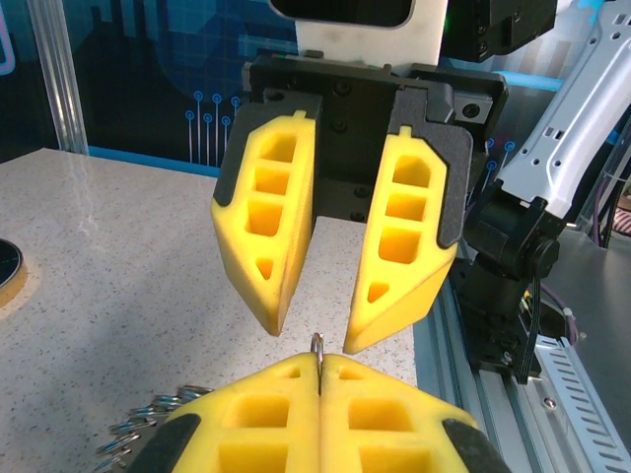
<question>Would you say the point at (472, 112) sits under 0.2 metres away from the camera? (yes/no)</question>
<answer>yes</answer>
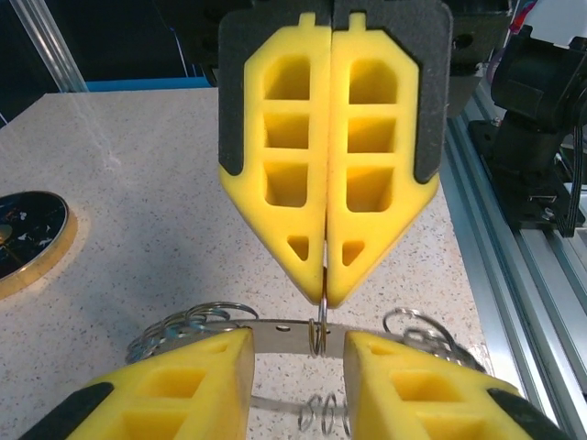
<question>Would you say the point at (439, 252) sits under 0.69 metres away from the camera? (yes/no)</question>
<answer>yes</answer>
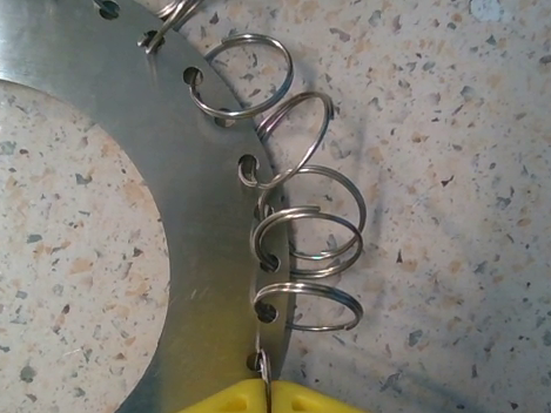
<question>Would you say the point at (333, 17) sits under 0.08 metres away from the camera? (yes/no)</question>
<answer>no</answer>
